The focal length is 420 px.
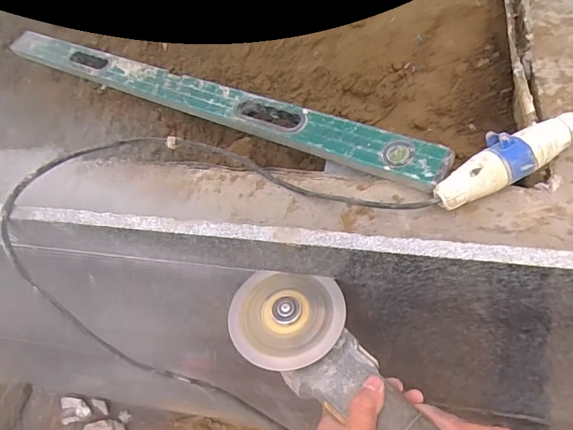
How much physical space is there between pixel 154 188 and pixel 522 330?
1.591 ft

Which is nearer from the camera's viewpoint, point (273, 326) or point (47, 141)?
point (273, 326)

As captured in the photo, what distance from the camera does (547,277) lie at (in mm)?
342

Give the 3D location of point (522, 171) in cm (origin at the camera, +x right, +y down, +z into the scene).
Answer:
(27.1, -4.9, 47.0)

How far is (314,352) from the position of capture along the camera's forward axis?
37.9 centimetres

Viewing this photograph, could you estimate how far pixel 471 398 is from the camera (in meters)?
0.66

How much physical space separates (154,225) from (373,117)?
1.638 feet

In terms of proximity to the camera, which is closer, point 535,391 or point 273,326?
point 273,326

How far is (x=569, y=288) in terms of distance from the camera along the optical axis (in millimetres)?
345

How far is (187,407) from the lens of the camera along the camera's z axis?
4.496 feet

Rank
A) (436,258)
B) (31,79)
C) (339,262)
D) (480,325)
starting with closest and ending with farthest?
(436,258) → (339,262) → (480,325) → (31,79)

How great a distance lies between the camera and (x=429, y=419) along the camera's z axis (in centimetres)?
35.1

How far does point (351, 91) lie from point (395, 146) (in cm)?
28.2

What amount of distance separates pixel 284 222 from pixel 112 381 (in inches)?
48.03

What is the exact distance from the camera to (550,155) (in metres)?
0.47

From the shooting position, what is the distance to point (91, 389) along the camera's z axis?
147.6cm

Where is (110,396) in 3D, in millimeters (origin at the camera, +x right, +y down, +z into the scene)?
(-576, 594, 1436)

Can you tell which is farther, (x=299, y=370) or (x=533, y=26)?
(x=533, y=26)

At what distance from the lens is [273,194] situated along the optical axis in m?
0.56

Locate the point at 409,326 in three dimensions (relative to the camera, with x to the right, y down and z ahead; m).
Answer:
(0.142, 0.128, 0.478)

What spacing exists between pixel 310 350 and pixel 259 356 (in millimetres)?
46

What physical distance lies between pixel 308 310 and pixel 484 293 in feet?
0.54

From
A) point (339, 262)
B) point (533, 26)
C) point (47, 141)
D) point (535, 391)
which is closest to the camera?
point (339, 262)
